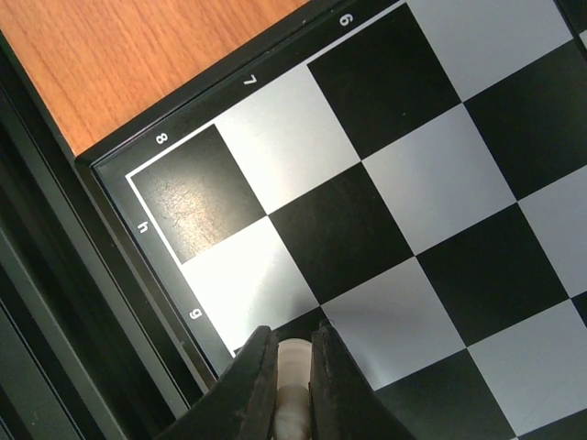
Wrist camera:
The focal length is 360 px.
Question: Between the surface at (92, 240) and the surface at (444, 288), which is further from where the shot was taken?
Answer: surface at (92, 240)

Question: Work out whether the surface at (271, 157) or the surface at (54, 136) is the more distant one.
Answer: surface at (54, 136)

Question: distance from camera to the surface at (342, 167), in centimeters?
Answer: 10.3

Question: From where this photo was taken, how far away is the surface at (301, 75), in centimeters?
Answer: 10.2

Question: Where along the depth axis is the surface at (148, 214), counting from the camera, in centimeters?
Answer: 11.1

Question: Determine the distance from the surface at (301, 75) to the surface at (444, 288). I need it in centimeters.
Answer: 7.4

